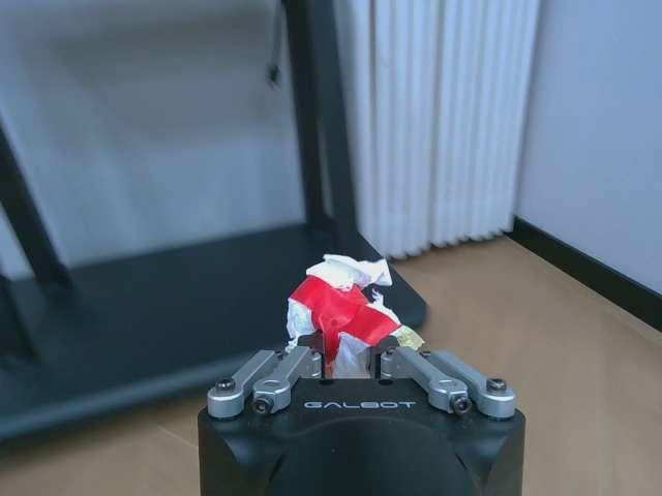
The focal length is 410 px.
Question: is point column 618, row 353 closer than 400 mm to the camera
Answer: no

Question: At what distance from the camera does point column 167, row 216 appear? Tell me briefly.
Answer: Close to 841 mm.

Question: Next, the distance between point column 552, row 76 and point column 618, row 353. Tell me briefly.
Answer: I get 530 mm.

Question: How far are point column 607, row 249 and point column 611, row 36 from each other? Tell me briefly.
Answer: My estimate is 369 mm.

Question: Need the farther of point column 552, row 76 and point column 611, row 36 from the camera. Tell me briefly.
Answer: Point column 552, row 76 lies farther out.

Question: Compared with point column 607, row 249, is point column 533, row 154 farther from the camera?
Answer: yes

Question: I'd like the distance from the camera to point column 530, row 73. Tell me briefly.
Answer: 802 mm.

